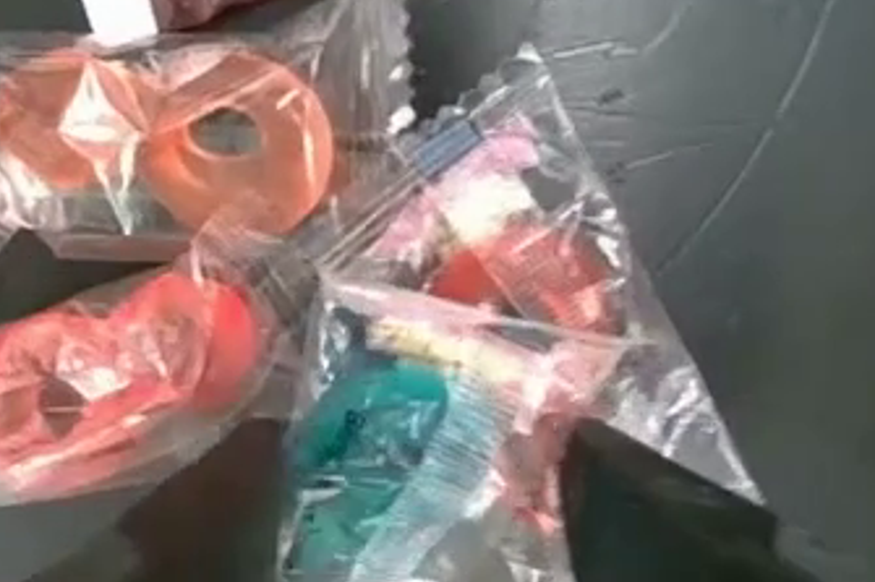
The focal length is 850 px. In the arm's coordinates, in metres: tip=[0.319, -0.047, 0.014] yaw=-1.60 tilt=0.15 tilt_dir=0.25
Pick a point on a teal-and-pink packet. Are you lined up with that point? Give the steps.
Teal-and-pink packet: pixel (364, 426)
Spot straight below the gripper: (417, 455)
Error right in the picture ≈ -0.007 m
Error up in the picture ≈ 0.006 m
Picture right, in the arm's axes = (cos(yaw), sin(yaw)) = (cos(-1.60), sin(-1.60)) = (-0.029, -1.000)
Picture up, in the arm's axes = (-sin(yaw), cos(yaw)) = (1.000, -0.029)
Move = error right × picture right + error up × picture up = -0.007 × (-0.029, -1.000) + 0.006 × (1.000, -0.029) = (0.006, 0.007) m
New position = tip + move = (0.319, -0.047) + (0.006, 0.007) = (0.325, -0.040) m
Distance to move = √(0.006² + 0.007²) = 0.009 m
Lined up (within 0.02 m)? 0.009 < 0.02, so yes
